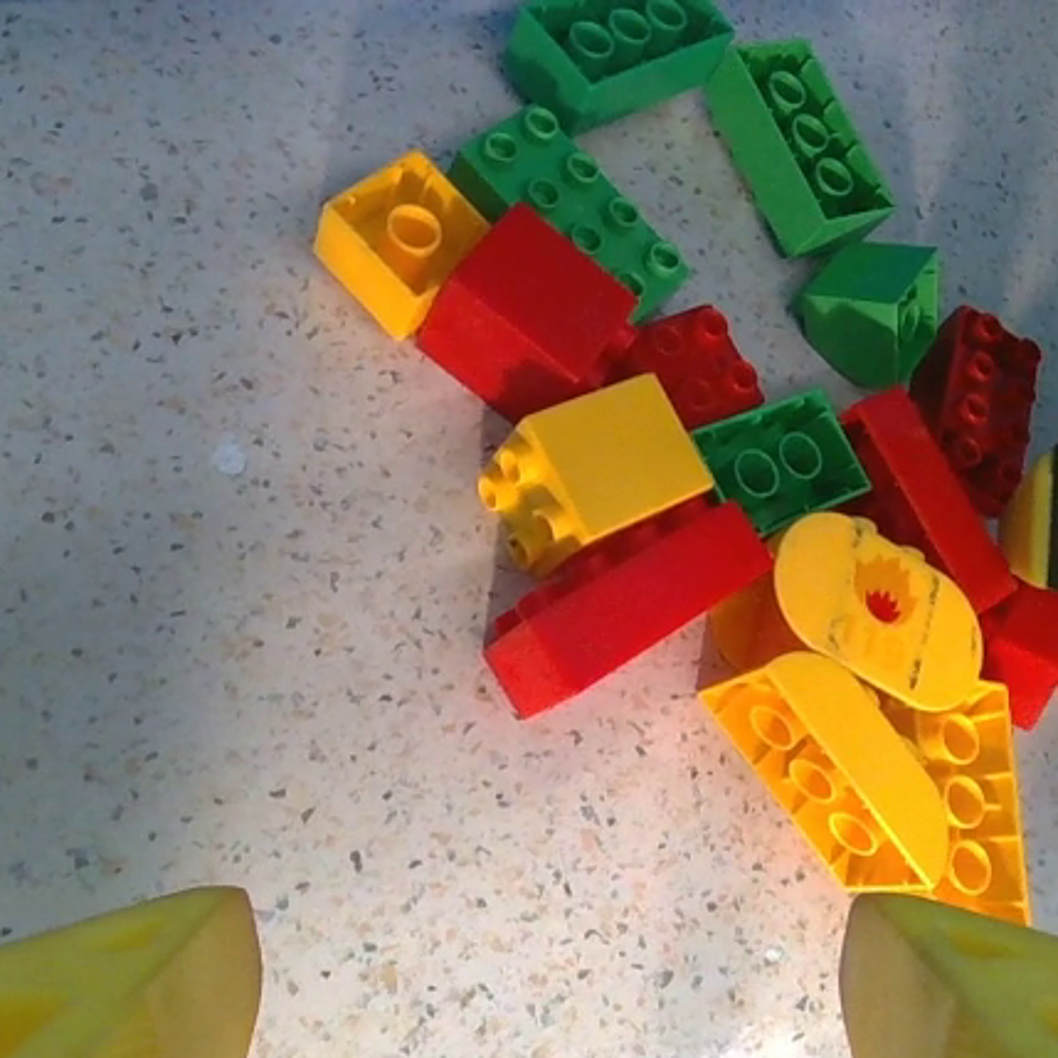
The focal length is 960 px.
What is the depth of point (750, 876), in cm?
23.6
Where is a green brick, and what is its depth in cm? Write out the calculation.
Location: (790, 136)
Edges: (742, 46), (845, 240)
Apparent size = √((845 − 742)² + (240 − 46)²) = 220 px
True size ≈ 6.8 cm
Depth = focal length × true size / apparent size = 960 × 6.8 / 220 = 29.7 cm
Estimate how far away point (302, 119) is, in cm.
25.3
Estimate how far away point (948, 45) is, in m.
0.369
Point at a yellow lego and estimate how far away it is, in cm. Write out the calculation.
Location: (598, 462)
Edges: (500, 513), (680, 421)
Apparent size = √((680 − 500)² + (513 − 421)²) = 202 px
True size ≈ 4.8 cm
Depth = focal length × true size / apparent size = 960 × 4.8 / 202 = 22.8 cm
